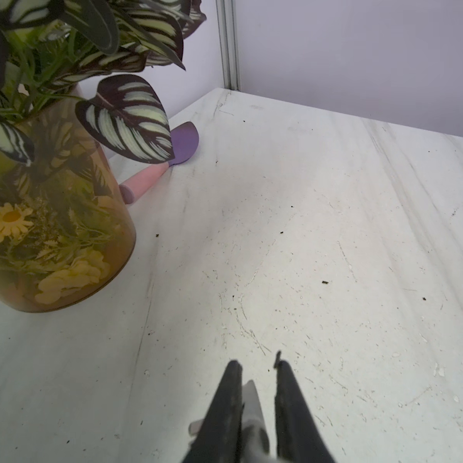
[request] quick check: the plant near (9, 55) left or right of the tool tip
[reply] left
[request] Looking through the gripper camera, what's the vertical distance between the gripper's aim line and the plant near (9, 55) (centimetres)?
[reply] up 10.0 cm
[request] How far in front of the tool tip does the plant near (9, 55) sit along the tool axis, ignoring sideways offset (centimetres)?
[reply] approximately 7.4 cm
